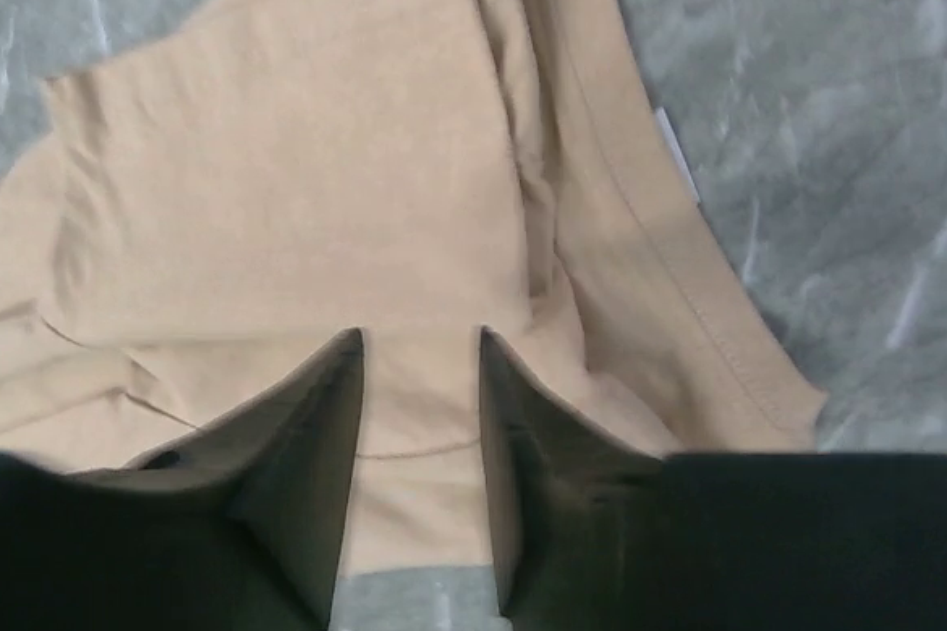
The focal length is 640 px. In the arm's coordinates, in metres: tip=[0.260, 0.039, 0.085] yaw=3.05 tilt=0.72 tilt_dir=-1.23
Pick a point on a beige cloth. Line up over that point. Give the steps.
Beige cloth: at (394, 139)
Spot straight below the gripper: (502, 275)
Error right in the image ≈ -0.038 m
Error up in the image ≈ 0.045 m
Image right, in the arm's axes = (cos(yaw), sin(yaw)) = (cos(3.05), sin(3.05)) = (-0.996, 0.091)
Image up, in the arm's axes = (-sin(yaw), cos(yaw)) = (-0.091, -0.996)
Move = error right × image right + error up × image up = -0.038 × (-0.996, 0.091) + 0.045 × (-0.091, -0.996) = (0.034, -0.048) m
Goal = tip + move = (0.260, 0.039) + (0.034, -0.048) = (0.294, -0.009) m
Length of the move = √(0.034² + (-0.048)²) = 0.059 m
Lined up to begin with (within 0.02 m)? 0.059 ≥ 0.02, so no
